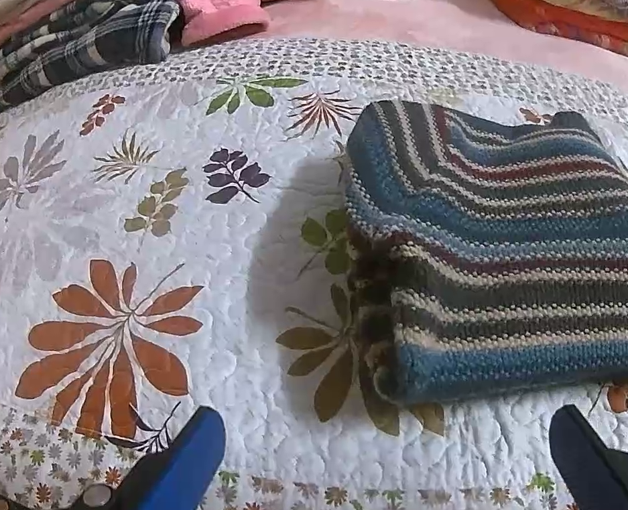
Between the surface at x=569, y=140 and the folded striped knit sweater seen at x=509, y=256, the more distant from the lens is the surface at x=569, y=140.
Between the surface at x=88, y=108 and the surface at x=428, y=183, the more distant from the lens is the surface at x=88, y=108.
Between the surface at x=266, y=360 and the surface at x=442, y=53, the more distant from the lens is the surface at x=442, y=53.
Between the surface at x=61, y=242 and the surface at x=360, y=195, the more distant from the lens is the surface at x=61, y=242.
The distance separating the surface at x=428, y=183 and the folded striped knit sweater seen at x=509, y=256 is roughly 2.9 inches.
